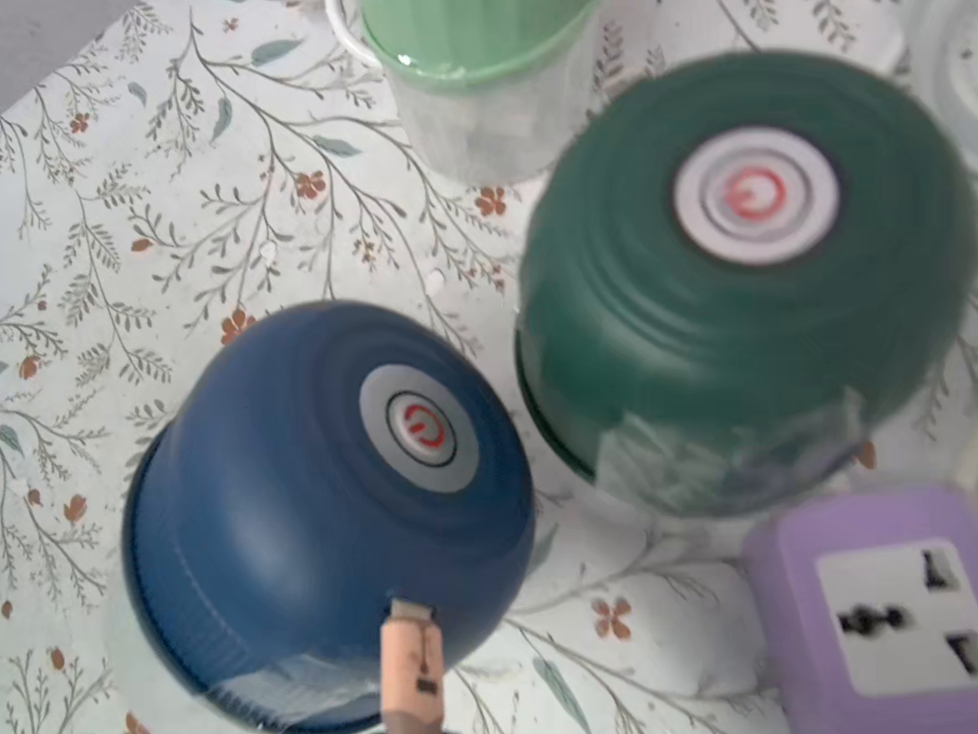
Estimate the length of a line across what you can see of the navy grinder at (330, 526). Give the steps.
Physical size ≈ 7.1 cm
Opposite edges: (176, 414), (486, 639)
Apparent size = √((486 − 176)² + (639 − 414)²) = 383 px
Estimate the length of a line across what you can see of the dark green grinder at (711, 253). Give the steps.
Physical size ≈ 7.7 cm
Opposite edges: (583, 128), (885, 422)
Apparent size = √((885 − 583)² + (422 − 128)²) = 421 px
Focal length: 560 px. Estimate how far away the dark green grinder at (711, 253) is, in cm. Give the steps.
Distance from the camera = focal length × physical size ÷ apparent size = 560 × 7.7 ÷ 421 = 10.2 cm
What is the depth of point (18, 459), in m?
0.270
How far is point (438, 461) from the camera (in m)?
0.106
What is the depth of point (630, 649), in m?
0.186
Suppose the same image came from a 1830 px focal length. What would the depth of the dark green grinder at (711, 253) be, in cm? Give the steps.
Distance from the camera = focal length × physical size ÷ apparent size = 1830 × 7.7 ÷ 421 = 33.5 cm
